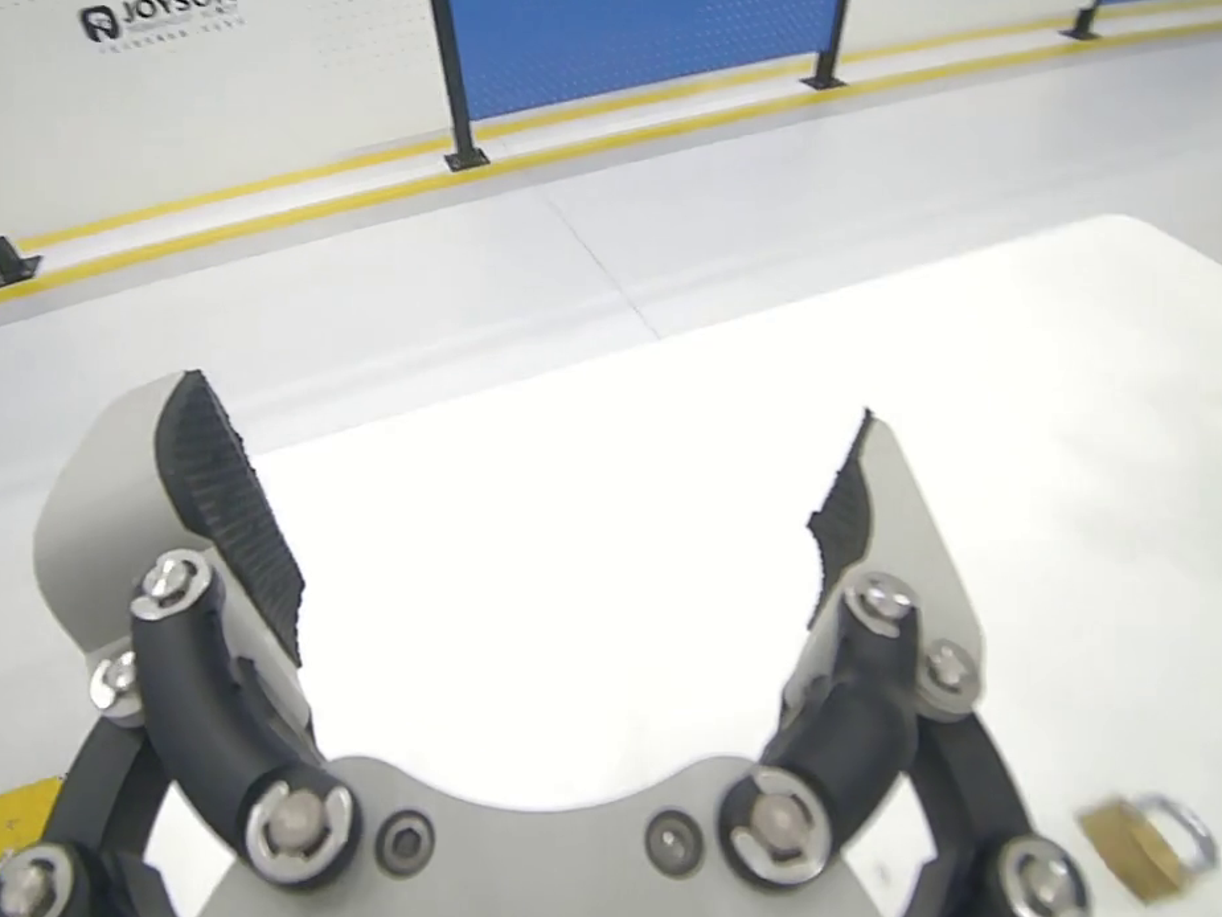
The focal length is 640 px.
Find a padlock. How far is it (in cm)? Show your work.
Position in the image: (1132, 844)
Edges: (1125, 799), (1186, 890)
Apparent size = √((1186 − 1125)² + (890 − 799)²) = 110 px
Physical size ≈ 4.3 cm
Distance = focal length × physical size ÷ apparent size = 640 × 4.3 ÷ 110 = 25.0 cm
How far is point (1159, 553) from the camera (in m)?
0.38
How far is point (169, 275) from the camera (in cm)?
175.3
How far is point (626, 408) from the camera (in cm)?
50.0
